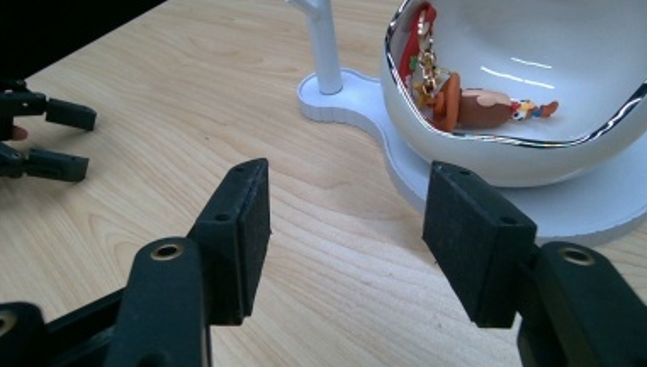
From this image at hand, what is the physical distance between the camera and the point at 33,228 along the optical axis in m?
0.281

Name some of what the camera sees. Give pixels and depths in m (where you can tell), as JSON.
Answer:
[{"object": "upright white post", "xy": [321, 22], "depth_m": 0.263}, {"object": "gold chain", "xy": [427, 67]}, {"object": "white bowl", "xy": [554, 143], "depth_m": 0.157}]

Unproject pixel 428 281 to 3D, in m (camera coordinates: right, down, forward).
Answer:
(0.057, 0.053, 0.201)

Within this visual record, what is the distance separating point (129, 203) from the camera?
0.923 feet

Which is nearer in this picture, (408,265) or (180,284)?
(180,284)

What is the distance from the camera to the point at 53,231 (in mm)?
275

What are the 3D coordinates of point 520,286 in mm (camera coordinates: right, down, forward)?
(40, 21, 76)

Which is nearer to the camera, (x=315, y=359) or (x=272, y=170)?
(x=315, y=359)

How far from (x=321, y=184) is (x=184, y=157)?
0.413 ft

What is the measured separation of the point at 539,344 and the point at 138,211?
0.272m

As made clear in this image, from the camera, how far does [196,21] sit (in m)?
0.493

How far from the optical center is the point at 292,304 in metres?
0.205

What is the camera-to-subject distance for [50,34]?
64.5 centimetres

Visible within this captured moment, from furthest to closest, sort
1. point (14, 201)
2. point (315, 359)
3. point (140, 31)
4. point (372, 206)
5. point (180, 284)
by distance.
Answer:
point (140, 31) > point (14, 201) > point (372, 206) > point (315, 359) > point (180, 284)

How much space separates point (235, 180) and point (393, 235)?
0.484 feet

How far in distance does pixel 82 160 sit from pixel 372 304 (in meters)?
0.259

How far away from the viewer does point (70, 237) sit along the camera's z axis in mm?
268

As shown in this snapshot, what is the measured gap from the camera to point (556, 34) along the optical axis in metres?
0.224
